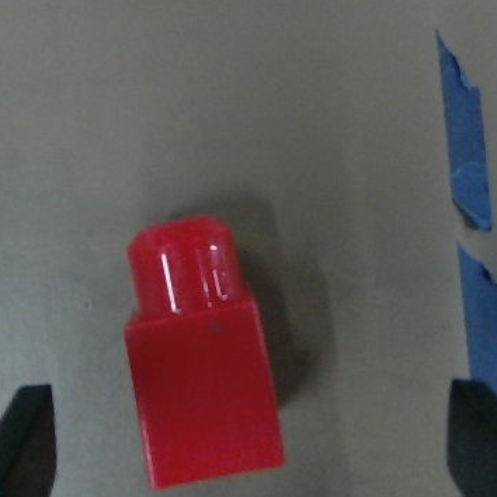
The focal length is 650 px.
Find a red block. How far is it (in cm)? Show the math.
Position in the image: (201, 372)
Opposite edges: (129, 361), (263, 338)
Apparent size = √((263 − 129)² + (361 − 338)²) = 136 px
Physical size ≈ 3.0 cm
Distance = focal length × physical size ÷ apparent size = 650 × 3.0 ÷ 136 = 14.3 cm
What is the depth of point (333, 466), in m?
0.176
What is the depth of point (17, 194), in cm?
18.0
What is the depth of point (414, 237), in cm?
17.7
